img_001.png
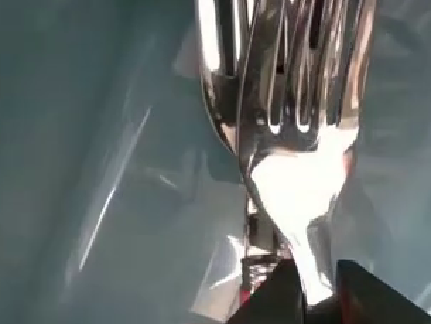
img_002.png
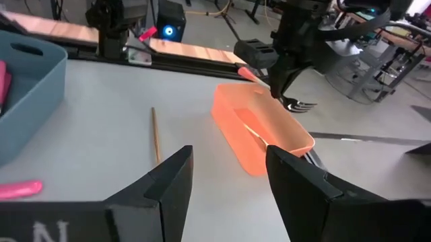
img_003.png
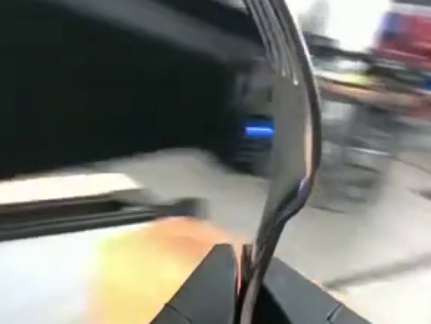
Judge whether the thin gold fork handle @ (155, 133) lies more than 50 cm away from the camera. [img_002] no
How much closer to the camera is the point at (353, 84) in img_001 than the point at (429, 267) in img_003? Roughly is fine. 265 cm
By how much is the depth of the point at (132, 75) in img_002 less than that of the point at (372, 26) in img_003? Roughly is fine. 384 cm
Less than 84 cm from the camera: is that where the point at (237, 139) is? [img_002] yes
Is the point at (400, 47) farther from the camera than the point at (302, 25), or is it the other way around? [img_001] the point at (400, 47)
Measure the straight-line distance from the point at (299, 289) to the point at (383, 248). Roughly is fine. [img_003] 301 cm
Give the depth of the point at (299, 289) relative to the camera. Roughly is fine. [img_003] 8 cm
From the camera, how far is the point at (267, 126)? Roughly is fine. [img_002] 48 cm
